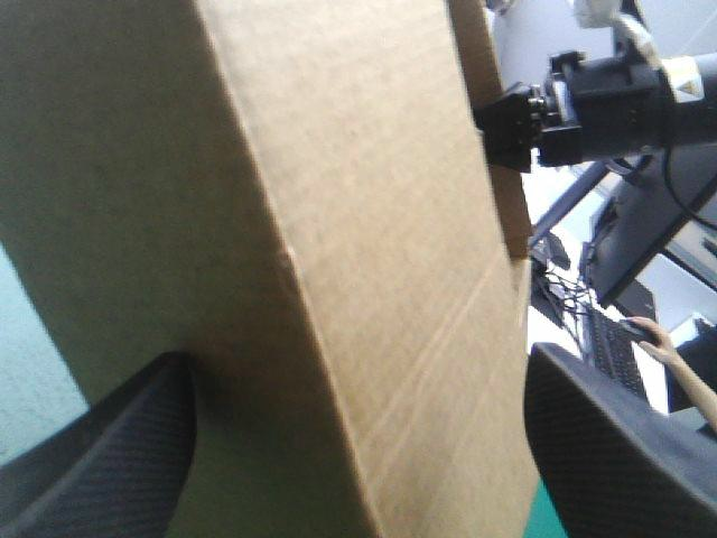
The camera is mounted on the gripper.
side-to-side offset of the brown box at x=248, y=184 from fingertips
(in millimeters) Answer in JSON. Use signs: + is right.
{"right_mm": -20}
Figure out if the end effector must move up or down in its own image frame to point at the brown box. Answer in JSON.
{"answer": "up"}
